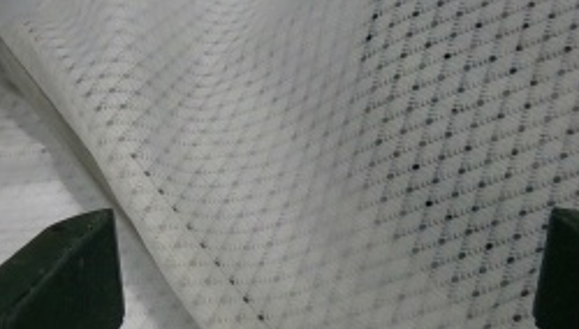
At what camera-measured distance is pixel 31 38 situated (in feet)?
0.621

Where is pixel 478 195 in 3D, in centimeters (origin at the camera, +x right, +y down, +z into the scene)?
(5.5, 0.9, 14.7)

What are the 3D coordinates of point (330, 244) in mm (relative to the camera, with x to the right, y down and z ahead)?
(13, 27, 166)

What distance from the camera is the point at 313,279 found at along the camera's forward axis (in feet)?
0.536

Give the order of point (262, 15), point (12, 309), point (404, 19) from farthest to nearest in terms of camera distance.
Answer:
point (262, 15), point (404, 19), point (12, 309)

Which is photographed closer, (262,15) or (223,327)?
(223,327)

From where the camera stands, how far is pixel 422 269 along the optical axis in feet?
0.500

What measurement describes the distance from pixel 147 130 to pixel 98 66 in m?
0.029

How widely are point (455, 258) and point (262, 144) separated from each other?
0.256ft

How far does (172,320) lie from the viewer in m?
0.166

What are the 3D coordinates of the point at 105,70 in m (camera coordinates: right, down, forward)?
(-0.065, -0.033, 0.179)

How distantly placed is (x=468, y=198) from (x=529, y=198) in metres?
0.016

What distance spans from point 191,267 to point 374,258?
0.199ft

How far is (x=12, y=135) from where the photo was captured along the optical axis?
0.202m

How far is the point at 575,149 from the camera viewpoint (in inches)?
5.49

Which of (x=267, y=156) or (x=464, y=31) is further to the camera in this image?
(x=267, y=156)

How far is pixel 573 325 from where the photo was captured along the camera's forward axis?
0.087 meters

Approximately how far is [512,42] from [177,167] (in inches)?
4.56

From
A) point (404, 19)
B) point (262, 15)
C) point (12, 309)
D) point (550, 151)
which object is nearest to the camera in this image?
point (12, 309)

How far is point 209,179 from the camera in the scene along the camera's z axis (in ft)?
0.598

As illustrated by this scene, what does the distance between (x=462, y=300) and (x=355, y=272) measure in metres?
0.033

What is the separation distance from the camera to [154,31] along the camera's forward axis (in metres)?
0.191
